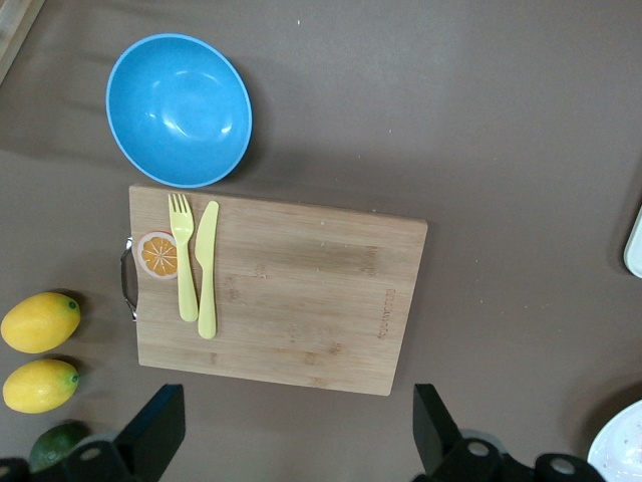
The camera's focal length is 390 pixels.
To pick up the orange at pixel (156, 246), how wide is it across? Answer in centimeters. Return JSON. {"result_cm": 4.5}
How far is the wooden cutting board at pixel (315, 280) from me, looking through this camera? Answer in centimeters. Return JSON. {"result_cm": 45.3}
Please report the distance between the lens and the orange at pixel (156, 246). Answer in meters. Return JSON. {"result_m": 0.441}
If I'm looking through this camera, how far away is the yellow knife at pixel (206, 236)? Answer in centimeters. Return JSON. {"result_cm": 43.6}
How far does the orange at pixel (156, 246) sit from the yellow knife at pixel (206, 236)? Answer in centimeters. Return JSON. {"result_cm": 5.9}
